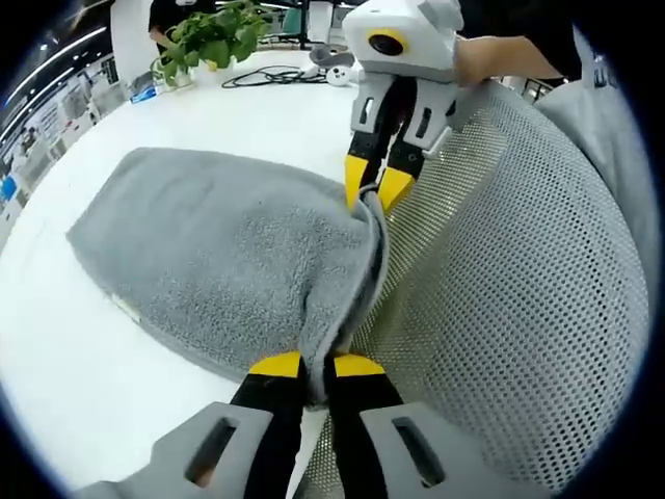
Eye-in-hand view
(1) Give an estimate of the distance between the grey towel seen at (x=224, y=265) and point (x=231, y=133). Use metres. Use a full sentence.
Solution: The grey towel seen at (x=224, y=265) and point (x=231, y=133) sit about 0.234 meters from each other.
(2) Let me know the depth of the grey towel seen at (x=224, y=265). Use metres. Use a full sentence.
Solution: Seen from the camera, the grey towel seen at (x=224, y=265) lies at a depth of 0.140 meters.
(3) Distance of point (x=161, y=279) from the lens, in metres? Use a full sentence.
Solution: The depth of point (x=161, y=279) is 0.128 meters.
(4) Is point (x=291, y=64) out past 0.4 meters from the camera?
Solution: Yep
(5) Which is nearer to us in this shot, point (x=231, y=133) or point (x=234, y=374)? Use a full sentence.
Solution: Between point (x=231, y=133) and point (x=234, y=374), the one closer to the camera is point (x=234, y=374).
(6) Please tell me the depth of point (x=160, y=322) as seen from the camera. Use metres. Use a full sentence.
Solution: Relative to the camera, point (x=160, y=322) sits at a depth of 0.110 meters.
